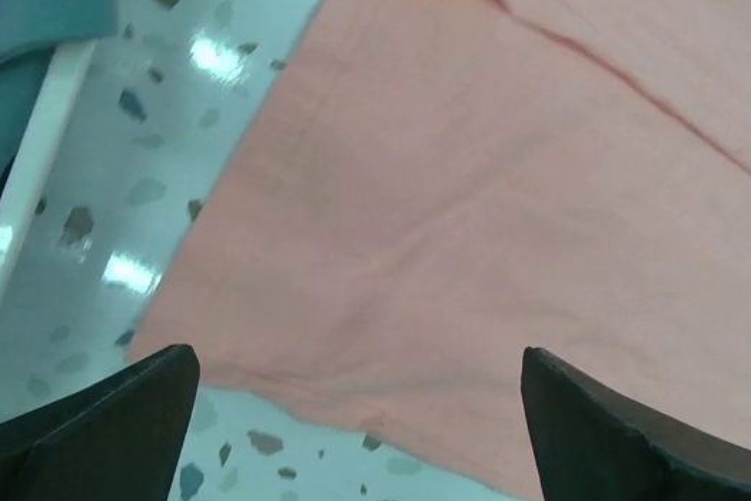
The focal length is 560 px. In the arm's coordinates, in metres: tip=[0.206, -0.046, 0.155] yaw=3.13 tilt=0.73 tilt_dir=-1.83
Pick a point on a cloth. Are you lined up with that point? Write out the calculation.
Cloth: pixel (587, 172)
Where the gripper would land if lowered straight down: (308, 273)
Error right in the image ≈ 0.159 m
Error up in the image ≈ 0.055 m
Image right, in the arm's axes = (cos(yaw), sin(yaw)) = (cos(3.13), sin(3.13)) = (-1.000, 0.012)
Image up, in the arm's axes = (-sin(yaw), cos(yaw)) = (-0.012, -1.000)
Move = error right × image right + error up × image up = 0.159 × (-1.000, 0.012) + 0.055 × (-0.012, -1.000) = (-0.160, -0.053) m
Target = tip + move = (0.206, -0.046) + (-0.160, -0.053) = (0.046, -0.099) m
Length of the move = √((-0.160)² + (-0.053)²) = 0.169 m
Lined up (within 0.02 m)? 0.169 ≥ 0.02, so no
